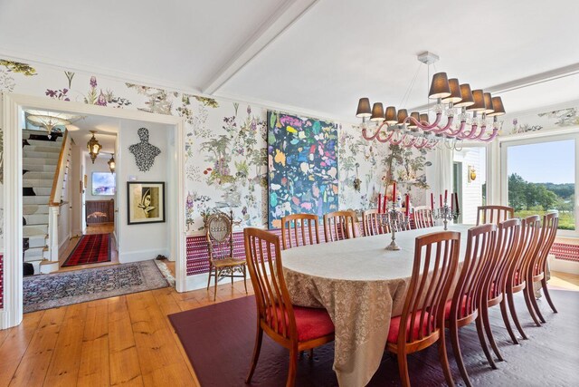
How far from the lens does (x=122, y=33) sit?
2.29m

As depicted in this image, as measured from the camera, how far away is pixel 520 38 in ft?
7.71

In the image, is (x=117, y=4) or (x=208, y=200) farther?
(x=208, y=200)

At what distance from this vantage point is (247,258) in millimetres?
1714

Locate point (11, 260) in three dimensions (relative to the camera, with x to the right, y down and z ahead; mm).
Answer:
(-2540, 611, 2639)

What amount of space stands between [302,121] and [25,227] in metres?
4.79

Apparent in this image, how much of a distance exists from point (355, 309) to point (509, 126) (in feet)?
16.0

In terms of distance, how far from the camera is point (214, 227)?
3.69 meters

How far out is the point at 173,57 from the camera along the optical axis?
273 centimetres

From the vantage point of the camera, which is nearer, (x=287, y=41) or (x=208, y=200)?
(x=287, y=41)

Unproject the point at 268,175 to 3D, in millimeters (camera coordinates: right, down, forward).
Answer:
(-303, -258, 4121)

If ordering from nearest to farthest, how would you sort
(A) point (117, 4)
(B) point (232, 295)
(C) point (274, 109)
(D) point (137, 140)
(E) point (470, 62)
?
(A) point (117, 4) < (E) point (470, 62) < (B) point (232, 295) < (C) point (274, 109) < (D) point (137, 140)

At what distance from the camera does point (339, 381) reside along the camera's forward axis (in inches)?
60.5

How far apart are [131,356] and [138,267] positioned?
276cm

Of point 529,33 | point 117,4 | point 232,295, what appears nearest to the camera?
point 117,4

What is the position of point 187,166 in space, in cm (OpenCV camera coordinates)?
(-125, -33, 355)

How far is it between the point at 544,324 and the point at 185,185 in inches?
153

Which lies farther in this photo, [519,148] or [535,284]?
[519,148]

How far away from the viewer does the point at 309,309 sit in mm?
1769

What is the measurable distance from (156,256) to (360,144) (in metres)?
4.19

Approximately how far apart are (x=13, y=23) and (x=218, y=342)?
9.54 feet

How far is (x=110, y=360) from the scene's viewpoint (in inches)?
82.8

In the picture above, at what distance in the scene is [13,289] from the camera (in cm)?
264
